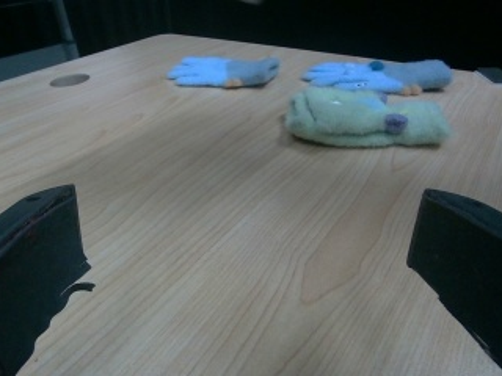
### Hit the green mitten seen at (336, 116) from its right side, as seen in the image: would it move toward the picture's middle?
yes

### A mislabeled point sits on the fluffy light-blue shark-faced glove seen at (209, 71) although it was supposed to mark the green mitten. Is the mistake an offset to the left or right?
left

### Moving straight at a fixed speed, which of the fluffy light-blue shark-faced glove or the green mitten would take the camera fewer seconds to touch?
the green mitten

